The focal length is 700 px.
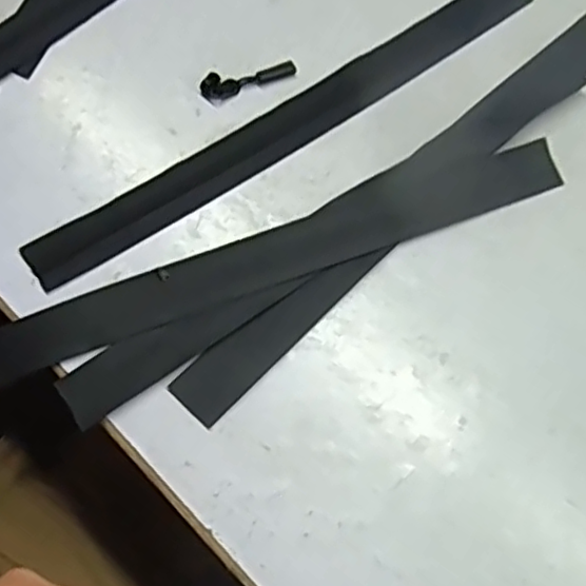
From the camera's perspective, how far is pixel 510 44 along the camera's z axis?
0.447 m

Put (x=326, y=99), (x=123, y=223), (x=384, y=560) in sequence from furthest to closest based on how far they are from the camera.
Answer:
(x=326, y=99) → (x=123, y=223) → (x=384, y=560)

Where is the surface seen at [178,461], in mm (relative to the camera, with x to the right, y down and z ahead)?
(-58, 85, 347)

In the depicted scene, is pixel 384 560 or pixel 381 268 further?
pixel 381 268

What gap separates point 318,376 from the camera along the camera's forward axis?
1.205 feet

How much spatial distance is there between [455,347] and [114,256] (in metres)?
0.192

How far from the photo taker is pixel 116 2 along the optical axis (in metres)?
0.430

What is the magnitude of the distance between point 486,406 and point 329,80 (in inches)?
8.37

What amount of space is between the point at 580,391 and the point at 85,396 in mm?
260

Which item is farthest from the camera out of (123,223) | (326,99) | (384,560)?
(326,99)

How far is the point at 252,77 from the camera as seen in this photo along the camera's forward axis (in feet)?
1.375

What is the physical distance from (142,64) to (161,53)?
1.4cm

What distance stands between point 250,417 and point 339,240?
110 mm

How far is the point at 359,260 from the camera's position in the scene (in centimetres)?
38.9

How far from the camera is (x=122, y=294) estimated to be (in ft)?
1.209

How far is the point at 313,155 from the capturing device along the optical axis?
41.0cm

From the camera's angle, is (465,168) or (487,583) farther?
(465,168)

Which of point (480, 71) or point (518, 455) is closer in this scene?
point (518, 455)

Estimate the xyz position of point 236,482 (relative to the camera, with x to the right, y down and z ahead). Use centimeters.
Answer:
(-2.8, 9.5, 34.6)

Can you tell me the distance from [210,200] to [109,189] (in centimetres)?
5.7

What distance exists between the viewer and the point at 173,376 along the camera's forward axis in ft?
1.172

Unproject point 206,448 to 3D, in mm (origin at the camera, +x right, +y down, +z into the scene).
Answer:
(-44, 79, 350)

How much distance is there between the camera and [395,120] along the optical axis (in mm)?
420
